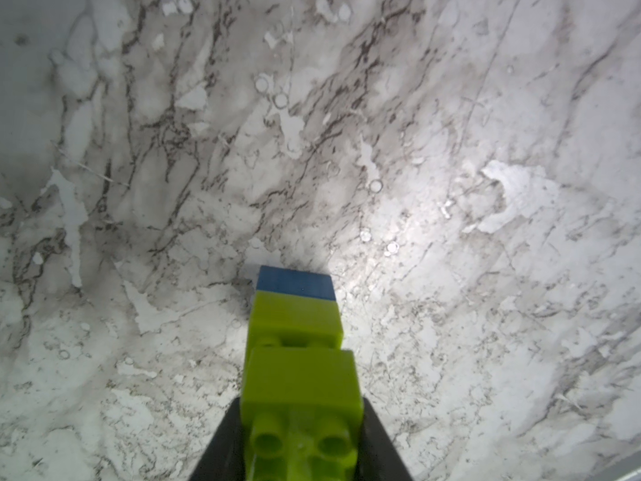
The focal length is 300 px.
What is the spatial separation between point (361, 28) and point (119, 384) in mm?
178

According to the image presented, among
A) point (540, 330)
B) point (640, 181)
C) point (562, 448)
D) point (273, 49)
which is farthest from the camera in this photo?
point (562, 448)

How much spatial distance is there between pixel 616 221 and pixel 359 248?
0.349ft

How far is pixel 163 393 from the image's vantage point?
0.145 meters

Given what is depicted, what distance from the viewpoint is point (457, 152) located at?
11.8cm

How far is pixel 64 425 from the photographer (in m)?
0.147

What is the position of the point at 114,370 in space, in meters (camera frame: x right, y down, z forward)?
(-0.100, 0.059, 0.138)

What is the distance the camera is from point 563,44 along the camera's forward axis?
0.355 feet

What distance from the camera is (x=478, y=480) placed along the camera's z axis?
19.2 cm

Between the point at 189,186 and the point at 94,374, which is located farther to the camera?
the point at 94,374

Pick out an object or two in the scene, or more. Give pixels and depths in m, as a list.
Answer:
- blue brick (295, 286): 0.115 m

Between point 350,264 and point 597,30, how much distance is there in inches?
4.35

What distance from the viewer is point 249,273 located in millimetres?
127

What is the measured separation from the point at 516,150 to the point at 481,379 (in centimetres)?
10.7

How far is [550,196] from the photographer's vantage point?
128mm

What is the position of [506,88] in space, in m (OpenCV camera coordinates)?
(0.064, -0.050, 0.111)

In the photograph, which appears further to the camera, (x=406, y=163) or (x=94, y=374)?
(x=94, y=374)

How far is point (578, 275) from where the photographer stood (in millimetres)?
143
